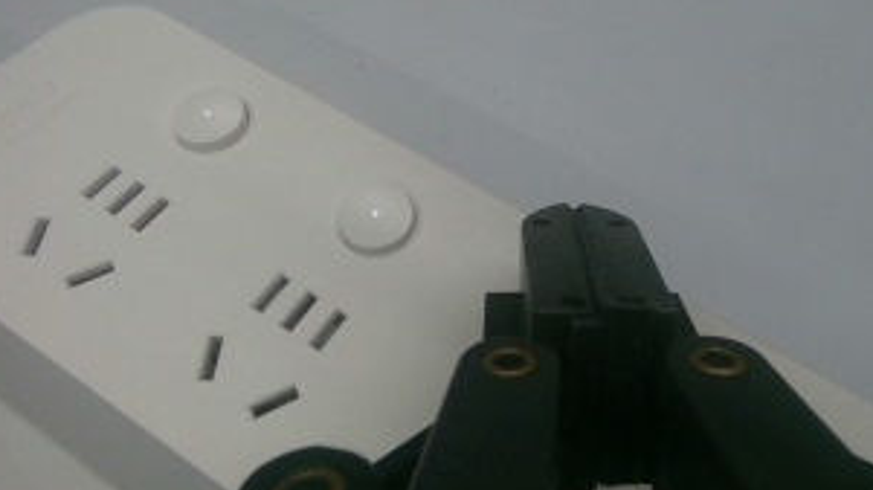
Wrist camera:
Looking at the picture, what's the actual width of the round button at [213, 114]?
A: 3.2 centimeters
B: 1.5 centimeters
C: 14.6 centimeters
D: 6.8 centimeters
B
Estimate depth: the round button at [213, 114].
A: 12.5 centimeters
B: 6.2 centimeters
A
